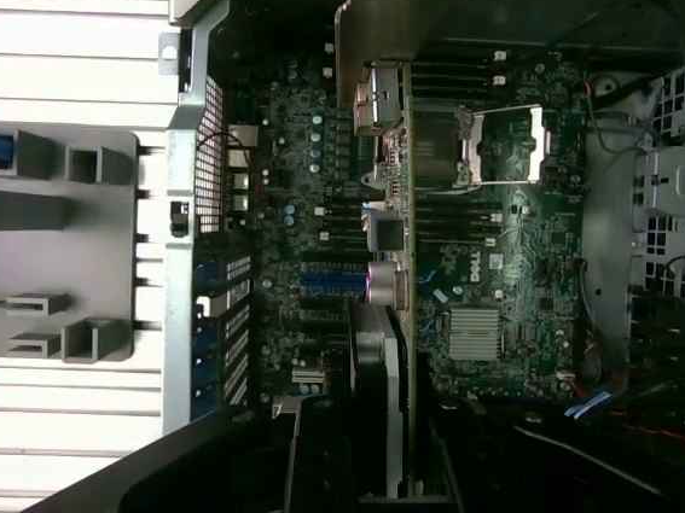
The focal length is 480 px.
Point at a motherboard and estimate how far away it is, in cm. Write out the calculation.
Location: (492, 159)
Endpoints: (234, 224), (580, 219)
Apparent span = √((580 − 234)² + (224 − 219)²) = 346 px
True span ≈ 30.1 cm
Depth = focal length × true span ÷ apparent span = 480 × 30.1 ÷ 346 = 41.8 cm
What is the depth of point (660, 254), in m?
0.405
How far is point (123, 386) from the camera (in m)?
0.433
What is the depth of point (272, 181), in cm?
40.8
